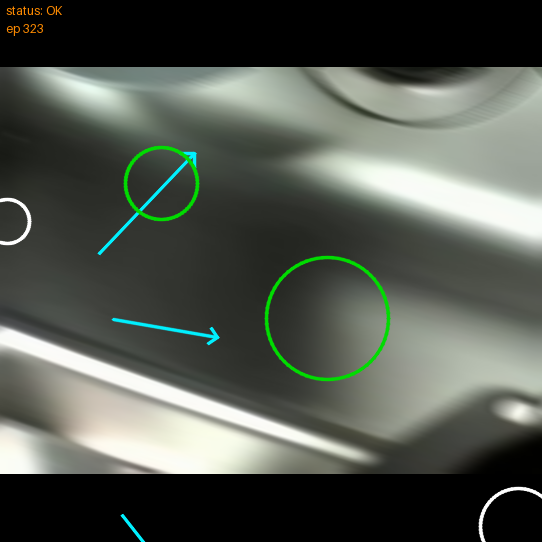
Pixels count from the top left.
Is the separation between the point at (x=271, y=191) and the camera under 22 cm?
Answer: no
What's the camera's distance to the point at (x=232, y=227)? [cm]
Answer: 38.6
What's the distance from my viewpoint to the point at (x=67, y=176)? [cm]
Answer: 39.1
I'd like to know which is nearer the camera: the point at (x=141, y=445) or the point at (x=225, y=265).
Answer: point at (x=141, y=445)
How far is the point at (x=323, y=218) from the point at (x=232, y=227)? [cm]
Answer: 3.6
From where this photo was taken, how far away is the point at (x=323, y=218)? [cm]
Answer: 38.1
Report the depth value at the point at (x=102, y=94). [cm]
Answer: 39.4
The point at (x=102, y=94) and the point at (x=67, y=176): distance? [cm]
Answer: 3.6
